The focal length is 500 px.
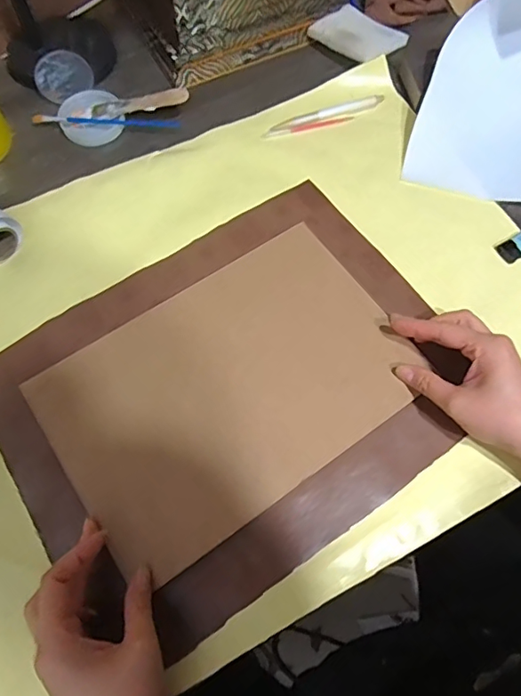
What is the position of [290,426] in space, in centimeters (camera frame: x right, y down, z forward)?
(2.5, 6.7, 42.6)

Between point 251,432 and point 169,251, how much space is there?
0.204 metres

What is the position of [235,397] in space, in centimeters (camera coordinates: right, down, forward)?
(-2.2, 4.3, 43.2)

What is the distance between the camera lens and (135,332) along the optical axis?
18.06 inches

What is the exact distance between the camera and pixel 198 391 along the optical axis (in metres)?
0.434

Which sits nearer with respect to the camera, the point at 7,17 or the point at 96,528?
the point at 96,528

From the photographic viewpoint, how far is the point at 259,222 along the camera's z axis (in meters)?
0.524

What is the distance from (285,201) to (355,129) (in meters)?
0.126

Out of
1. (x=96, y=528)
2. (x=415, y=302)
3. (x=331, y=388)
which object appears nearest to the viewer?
(x=96, y=528)

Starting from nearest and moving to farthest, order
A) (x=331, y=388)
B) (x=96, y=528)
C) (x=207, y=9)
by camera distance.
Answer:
(x=96, y=528) → (x=331, y=388) → (x=207, y=9)

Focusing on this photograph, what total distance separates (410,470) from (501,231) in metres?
0.274

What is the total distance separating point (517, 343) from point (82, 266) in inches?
17.52

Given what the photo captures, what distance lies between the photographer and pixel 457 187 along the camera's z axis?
0.548m

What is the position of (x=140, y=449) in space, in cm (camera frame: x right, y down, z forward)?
(-9.8, 8.3, 41.0)

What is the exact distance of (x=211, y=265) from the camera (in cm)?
50.0

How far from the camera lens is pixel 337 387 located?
44.3cm

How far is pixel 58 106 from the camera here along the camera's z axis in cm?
55.7

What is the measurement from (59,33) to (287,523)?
616 millimetres

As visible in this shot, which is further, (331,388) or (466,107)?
(466,107)

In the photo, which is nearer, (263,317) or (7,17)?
(263,317)

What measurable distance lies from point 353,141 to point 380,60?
4.26 inches

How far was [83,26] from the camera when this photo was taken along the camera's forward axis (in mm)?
608

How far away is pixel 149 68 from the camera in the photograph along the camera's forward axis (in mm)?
617
